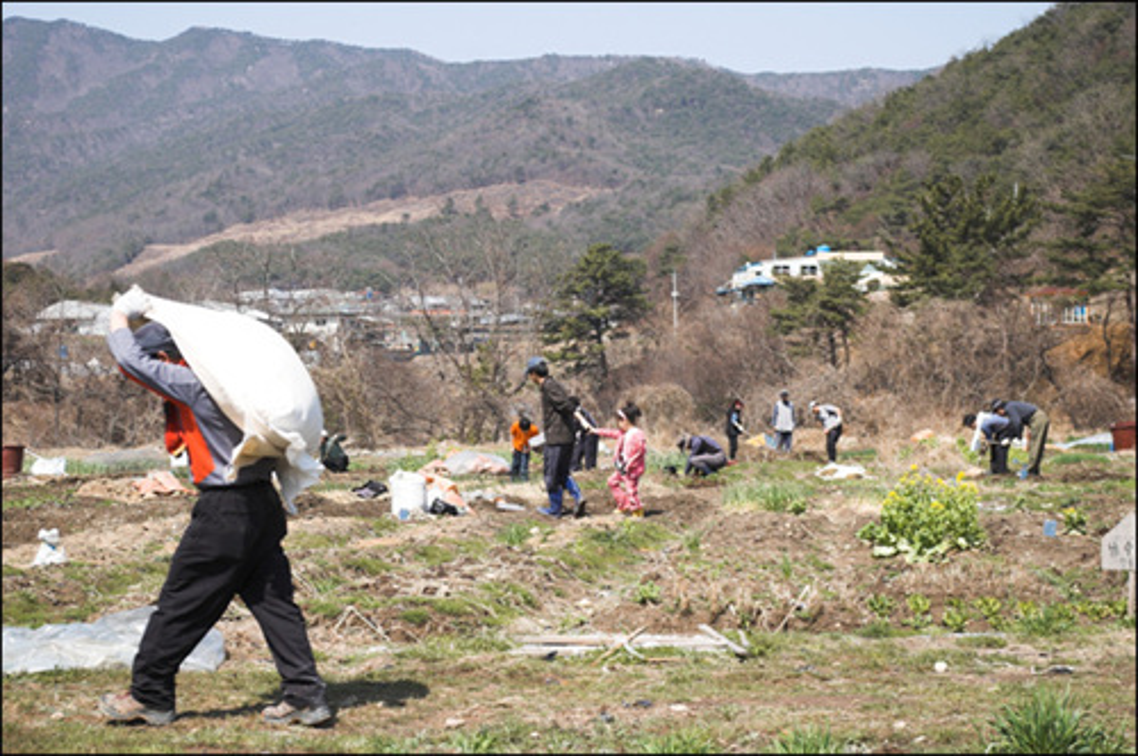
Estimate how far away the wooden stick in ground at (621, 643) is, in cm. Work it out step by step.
Endpoints: (598, 658), (645, 658)
Actual size ≈ 32.0 cm
Apparent size = 645 - 598 = 47 px
Focal length ≈ 1180 px
Distance from the camera = focal length × actual size / apparent size = 1180 × 32.0 / 47 = 803.4 cm
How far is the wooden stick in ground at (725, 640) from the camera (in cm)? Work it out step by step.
Endpoints: (697, 627), (748, 655)
Actual size ≈ 40.9 cm
Apparent size = √((748 - 697)² + (655 - 627)²) = 58 px
Distance from the camera = focal length × actual size / apparent size = 1180 × 40.9 / 58 = 832.1 cm
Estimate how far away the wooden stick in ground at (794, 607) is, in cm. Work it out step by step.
Endpoints: (812, 587), (774, 632)
Actual size ≈ 47.2 cm
Apparent size = √((812 - 774)² + (632 - 587)²) = 59 px
Distance from the camera = focal length × actual size / apparent size = 1180 × 47.2 / 59 = 944.0 cm
